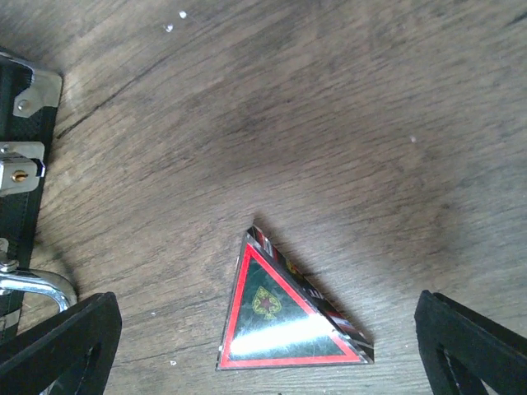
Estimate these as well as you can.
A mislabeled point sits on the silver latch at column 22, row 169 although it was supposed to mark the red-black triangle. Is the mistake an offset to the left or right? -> left
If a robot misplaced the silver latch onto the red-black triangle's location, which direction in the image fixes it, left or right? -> left
